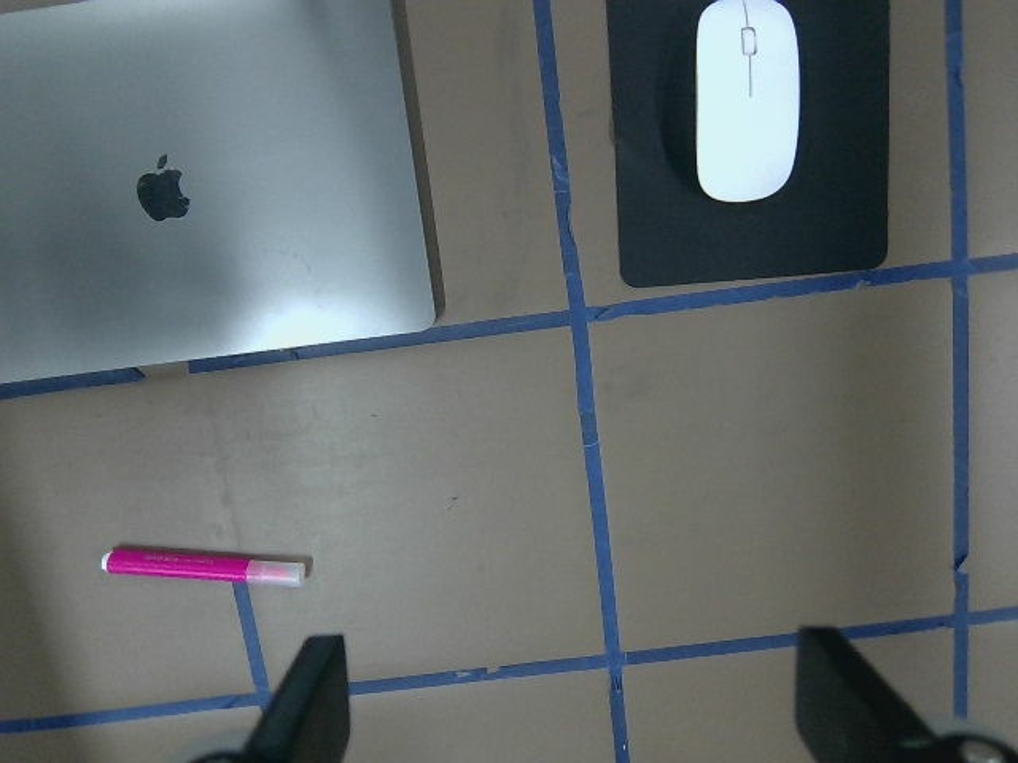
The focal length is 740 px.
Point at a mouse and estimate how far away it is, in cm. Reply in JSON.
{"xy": [748, 40], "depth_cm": 41.5}
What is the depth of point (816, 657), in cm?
13.5
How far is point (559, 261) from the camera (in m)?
0.46
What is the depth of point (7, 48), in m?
0.43
